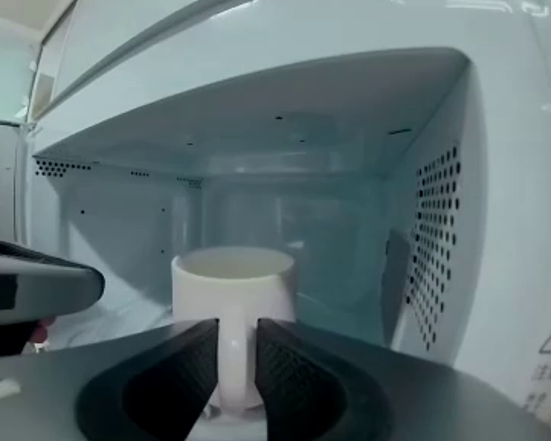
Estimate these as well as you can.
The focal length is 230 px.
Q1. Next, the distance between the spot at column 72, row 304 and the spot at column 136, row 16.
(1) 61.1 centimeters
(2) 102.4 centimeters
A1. 2

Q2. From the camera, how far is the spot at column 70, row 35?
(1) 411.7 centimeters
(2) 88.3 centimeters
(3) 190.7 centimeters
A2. 2

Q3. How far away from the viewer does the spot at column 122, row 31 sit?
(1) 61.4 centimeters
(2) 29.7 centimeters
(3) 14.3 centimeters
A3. 1

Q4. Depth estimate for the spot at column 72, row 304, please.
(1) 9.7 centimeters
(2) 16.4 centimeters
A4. 1

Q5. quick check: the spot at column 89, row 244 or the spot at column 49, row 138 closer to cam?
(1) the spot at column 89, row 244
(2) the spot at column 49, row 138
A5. 2

